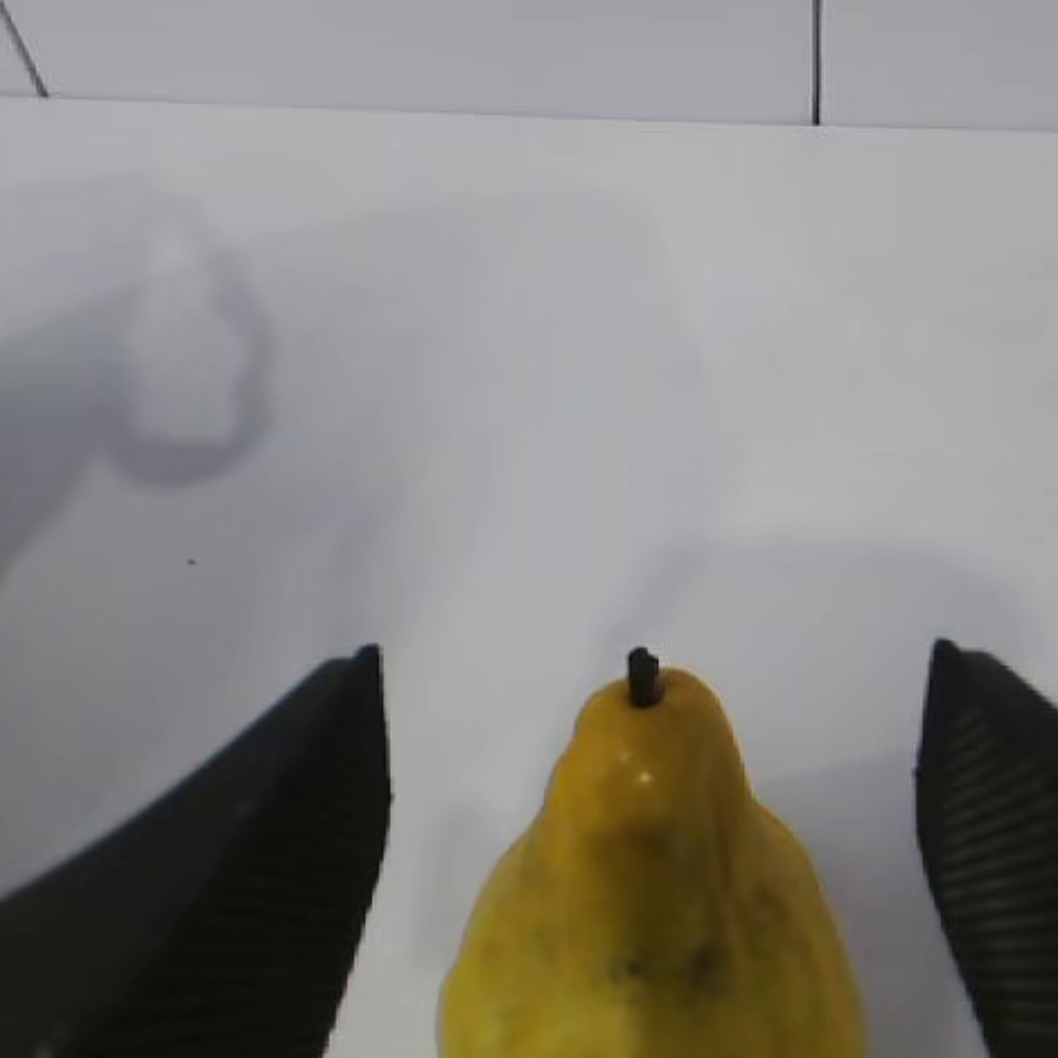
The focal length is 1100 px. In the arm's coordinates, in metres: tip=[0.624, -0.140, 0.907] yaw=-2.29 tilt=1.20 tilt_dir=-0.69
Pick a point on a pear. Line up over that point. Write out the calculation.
Pear: at (655, 919)
Spot straight below the gripper: (667, 869)
Gap right in the image ≈ -0.002 m
Gap up in the image ≈ -0.003 m
Image right, in the arm's axes = (cos(yaw), sin(yaw)) = (cos(-2.29), sin(-2.29)) = (-0.659, -0.752)
Image up, in the arm's axes = (-sin(yaw), cos(yaw)) = (0.752, -0.659)
Move = gap right * image right + gap up * image up = -0.002 * (-0.659, -0.752) + (-0.003) * (0.752, -0.659) = (-0.001, 0.003) m
Goal = tip + move = (0.624, -0.140) + (-0.001, 0.003) = (0.623, -0.137) m
Length of the move = sqrt((-0.001)^2 + 0.003^2) = 0.003 m
Already lined up (within 0.02 m)? 0.003 < 0.02, so yes
